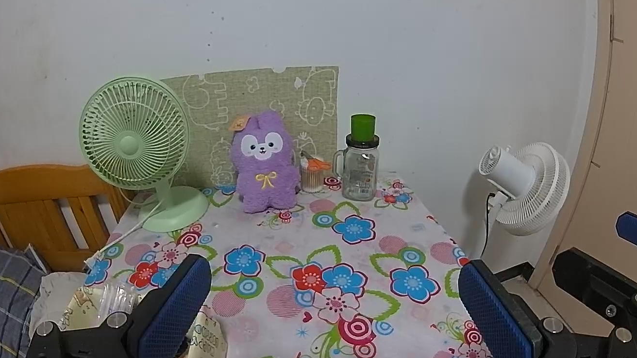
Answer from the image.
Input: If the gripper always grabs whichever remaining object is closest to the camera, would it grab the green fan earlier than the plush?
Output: yes
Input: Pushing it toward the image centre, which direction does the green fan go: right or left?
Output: right
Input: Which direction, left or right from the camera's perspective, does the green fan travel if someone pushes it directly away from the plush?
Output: left
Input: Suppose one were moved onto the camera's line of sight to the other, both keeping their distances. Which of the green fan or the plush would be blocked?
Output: the plush
